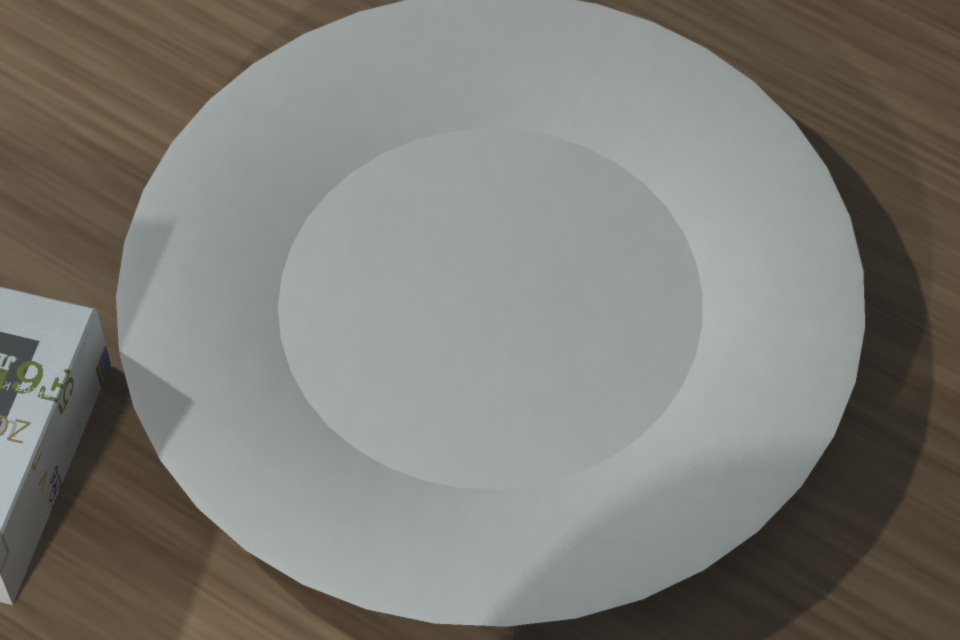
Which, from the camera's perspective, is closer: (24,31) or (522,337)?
(522,337)

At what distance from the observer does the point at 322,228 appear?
804 millimetres

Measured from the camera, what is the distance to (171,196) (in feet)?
2.62

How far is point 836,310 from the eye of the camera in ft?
2.54

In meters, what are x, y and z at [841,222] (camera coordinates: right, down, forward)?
(0.117, -0.031, 0.791)

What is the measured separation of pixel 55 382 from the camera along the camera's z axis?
73.9cm

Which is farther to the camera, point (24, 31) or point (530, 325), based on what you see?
point (24, 31)

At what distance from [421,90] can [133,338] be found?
134mm

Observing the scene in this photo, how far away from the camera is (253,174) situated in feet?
2.65

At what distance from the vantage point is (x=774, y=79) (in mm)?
839

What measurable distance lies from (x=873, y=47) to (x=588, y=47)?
0.329ft

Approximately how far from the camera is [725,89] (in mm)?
821

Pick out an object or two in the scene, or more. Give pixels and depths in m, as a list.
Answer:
- plate (490, 309): 0.787 m

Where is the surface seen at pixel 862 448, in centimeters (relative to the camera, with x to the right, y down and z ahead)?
(11.9, 4.0, 76.4)

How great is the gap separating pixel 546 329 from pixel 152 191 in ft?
0.45

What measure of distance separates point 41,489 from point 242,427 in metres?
0.06

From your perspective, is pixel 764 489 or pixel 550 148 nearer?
pixel 764 489

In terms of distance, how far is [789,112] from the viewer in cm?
83.2
